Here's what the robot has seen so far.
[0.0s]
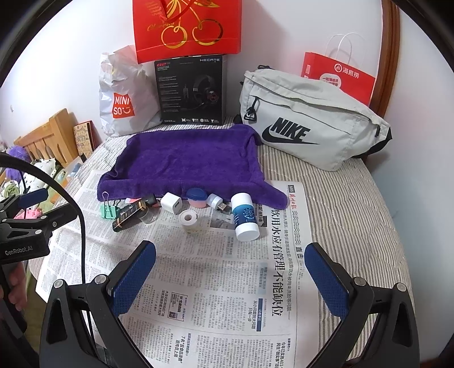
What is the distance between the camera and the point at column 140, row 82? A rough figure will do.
389 mm.
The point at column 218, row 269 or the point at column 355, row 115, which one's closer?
The point at column 218, row 269.
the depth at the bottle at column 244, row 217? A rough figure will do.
264 mm.
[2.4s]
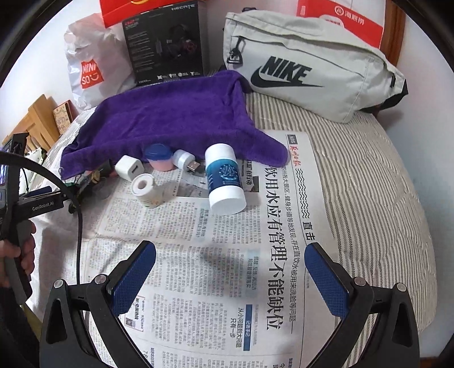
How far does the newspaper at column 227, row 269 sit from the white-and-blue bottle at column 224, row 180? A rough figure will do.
85 mm.
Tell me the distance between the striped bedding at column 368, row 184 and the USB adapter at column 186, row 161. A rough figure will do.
265 mm.
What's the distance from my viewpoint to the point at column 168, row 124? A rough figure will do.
270 mm.
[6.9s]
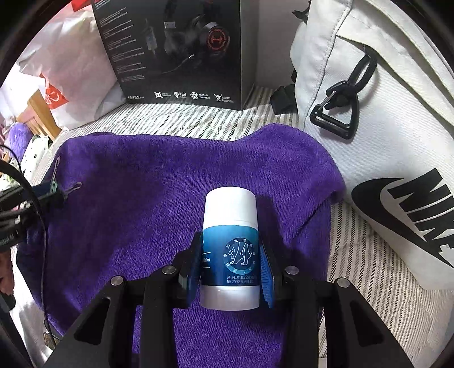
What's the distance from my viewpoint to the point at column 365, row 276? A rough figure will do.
107 mm.
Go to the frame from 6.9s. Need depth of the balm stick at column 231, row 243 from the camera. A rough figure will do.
91 mm.
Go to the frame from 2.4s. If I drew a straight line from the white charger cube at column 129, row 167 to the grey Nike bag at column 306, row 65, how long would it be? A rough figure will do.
329 mm.
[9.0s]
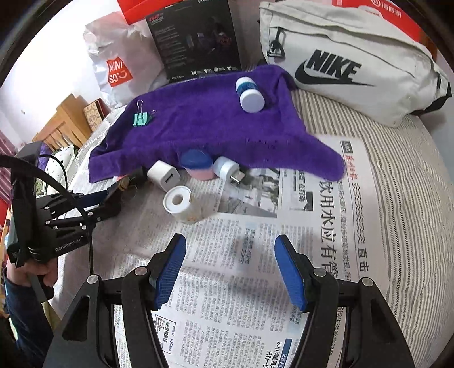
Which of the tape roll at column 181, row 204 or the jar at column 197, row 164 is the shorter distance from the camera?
The tape roll.
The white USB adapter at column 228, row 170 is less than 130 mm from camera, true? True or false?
False.
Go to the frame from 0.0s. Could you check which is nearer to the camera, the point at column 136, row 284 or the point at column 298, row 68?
The point at column 136, row 284.
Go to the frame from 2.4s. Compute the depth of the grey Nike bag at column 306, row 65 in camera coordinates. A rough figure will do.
228 mm.
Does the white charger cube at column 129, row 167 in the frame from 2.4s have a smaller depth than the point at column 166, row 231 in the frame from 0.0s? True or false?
True.
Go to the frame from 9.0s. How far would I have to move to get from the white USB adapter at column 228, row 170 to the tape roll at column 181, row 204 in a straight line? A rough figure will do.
58 mm.
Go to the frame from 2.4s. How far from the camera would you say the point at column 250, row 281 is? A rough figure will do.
146 mm.
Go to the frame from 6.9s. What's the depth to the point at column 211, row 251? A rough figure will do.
92 mm.
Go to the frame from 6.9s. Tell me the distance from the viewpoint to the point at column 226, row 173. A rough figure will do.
138 mm.
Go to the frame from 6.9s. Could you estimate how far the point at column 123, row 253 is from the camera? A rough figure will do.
124 mm.
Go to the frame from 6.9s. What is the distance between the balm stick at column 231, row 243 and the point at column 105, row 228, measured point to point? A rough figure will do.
129 mm.
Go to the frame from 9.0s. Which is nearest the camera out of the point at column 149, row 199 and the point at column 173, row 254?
The point at column 173, row 254.
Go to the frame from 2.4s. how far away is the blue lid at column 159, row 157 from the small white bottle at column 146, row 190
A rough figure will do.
49 mm.
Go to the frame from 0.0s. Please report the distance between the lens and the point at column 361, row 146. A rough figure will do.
324 mm.
